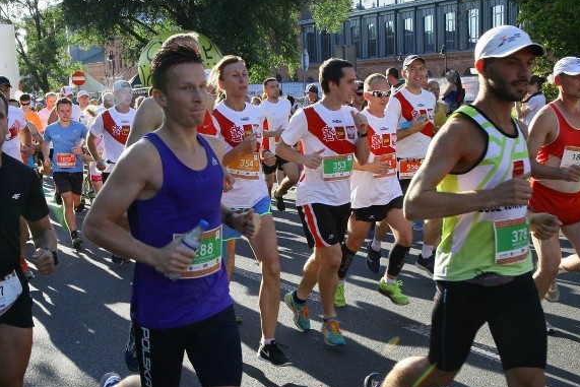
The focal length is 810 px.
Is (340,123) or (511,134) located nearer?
(511,134)

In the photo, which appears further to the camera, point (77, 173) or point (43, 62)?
point (43, 62)

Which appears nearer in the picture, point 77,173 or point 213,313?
point 213,313

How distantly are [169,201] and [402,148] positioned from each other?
6.06 metres

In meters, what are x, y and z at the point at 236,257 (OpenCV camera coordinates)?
(-0.67, 0.79, 10.06)

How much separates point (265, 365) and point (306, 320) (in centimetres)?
90

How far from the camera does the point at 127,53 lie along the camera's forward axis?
3566cm

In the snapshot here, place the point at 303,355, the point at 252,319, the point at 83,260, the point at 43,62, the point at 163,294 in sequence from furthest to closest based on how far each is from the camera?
the point at 43,62 → the point at 83,260 → the point at 252,319 → the point at 303,355 → the point at 163,294

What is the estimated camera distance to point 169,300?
326 centimetres

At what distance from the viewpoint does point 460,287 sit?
3.62m

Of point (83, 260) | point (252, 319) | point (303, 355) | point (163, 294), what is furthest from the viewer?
point (83, 260)

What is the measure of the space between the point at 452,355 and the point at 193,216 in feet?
4.39

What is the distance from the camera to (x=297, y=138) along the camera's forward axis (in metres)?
6.29

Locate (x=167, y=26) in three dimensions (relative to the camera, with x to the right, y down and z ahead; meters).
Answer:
(-5.22, -7.07, 34.52)

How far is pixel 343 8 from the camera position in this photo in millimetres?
38031

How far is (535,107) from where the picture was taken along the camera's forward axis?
12.7 metres

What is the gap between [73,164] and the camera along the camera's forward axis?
11144mm

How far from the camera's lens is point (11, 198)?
3881 mm

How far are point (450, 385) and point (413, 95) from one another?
4.15m

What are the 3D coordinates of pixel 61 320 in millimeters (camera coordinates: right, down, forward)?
(-2066, 1148, 7258)

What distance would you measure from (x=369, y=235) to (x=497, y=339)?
26.9ft

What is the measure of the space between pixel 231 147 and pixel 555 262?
2.53 metres

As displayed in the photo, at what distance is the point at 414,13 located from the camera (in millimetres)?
58593
